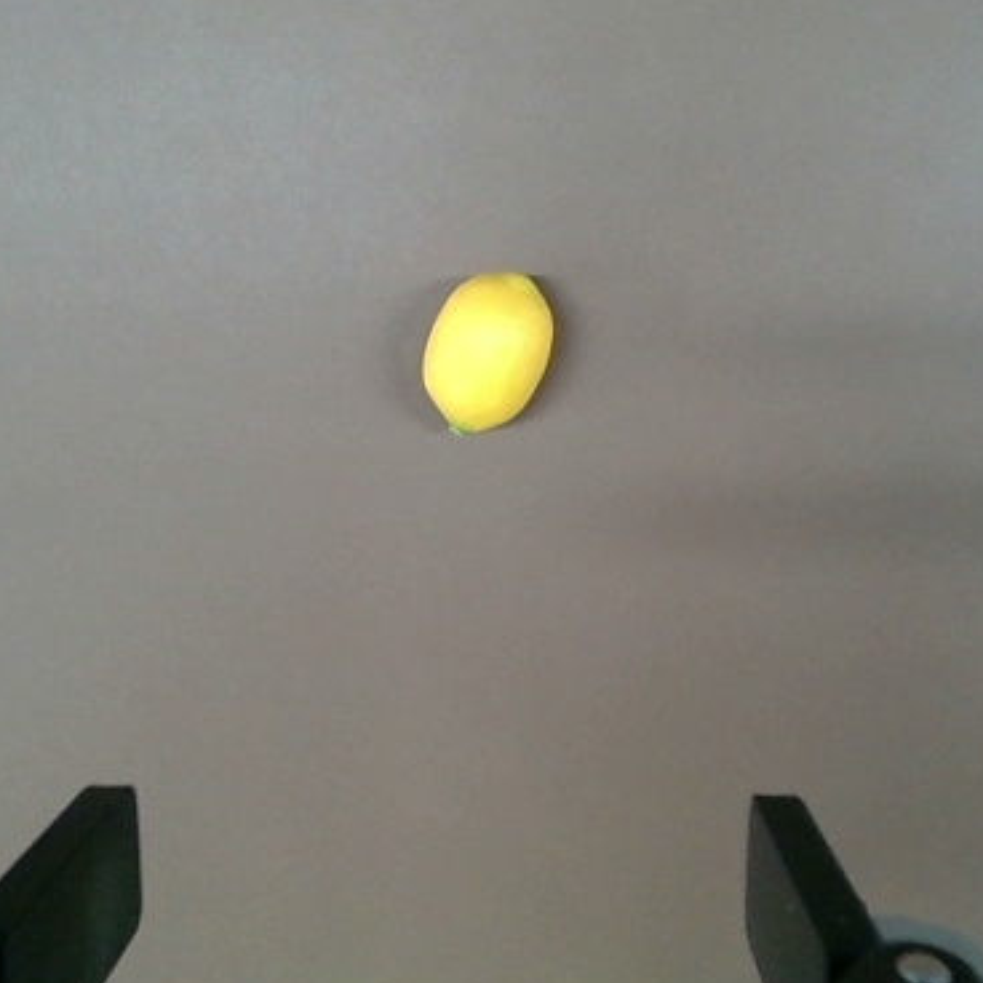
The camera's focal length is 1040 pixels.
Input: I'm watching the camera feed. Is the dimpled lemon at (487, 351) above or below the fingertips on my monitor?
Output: In the shot, the dimpled lemon at (487, 351) is above the fingertips.
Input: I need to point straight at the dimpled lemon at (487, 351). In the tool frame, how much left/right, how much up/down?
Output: Move the gripper 2 mm to the left and 83 mm up.
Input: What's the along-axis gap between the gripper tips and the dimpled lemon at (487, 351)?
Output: 362 mm ahead.
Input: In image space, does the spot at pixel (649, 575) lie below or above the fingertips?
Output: In the image, the spot at pixel (649, 575) is above the fingertips.
